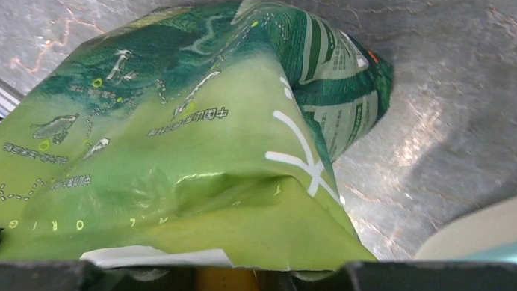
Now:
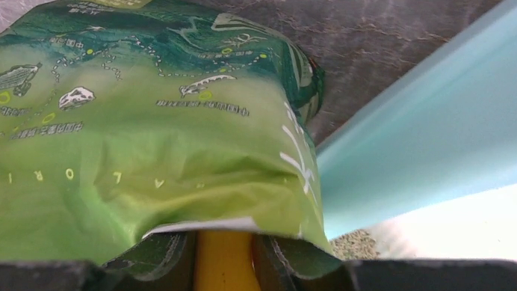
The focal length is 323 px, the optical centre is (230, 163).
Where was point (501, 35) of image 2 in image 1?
out of view
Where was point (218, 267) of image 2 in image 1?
moved
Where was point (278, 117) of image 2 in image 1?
moved
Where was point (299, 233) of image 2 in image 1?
moved
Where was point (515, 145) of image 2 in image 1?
out of view
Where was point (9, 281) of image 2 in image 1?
on the gripper
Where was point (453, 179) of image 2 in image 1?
out of view
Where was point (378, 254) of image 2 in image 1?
out of view
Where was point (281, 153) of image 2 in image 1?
moved
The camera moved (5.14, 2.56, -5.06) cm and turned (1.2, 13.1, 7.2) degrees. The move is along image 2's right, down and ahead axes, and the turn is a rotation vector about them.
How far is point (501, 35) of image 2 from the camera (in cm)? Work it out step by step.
In image 1: out of view, so can't triangulate
Estimated depth ≈ 14.9 cm
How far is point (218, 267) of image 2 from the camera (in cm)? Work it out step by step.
In image 1: it moved, so can't triangulate
Estimated depth ≈ 9.8 cm
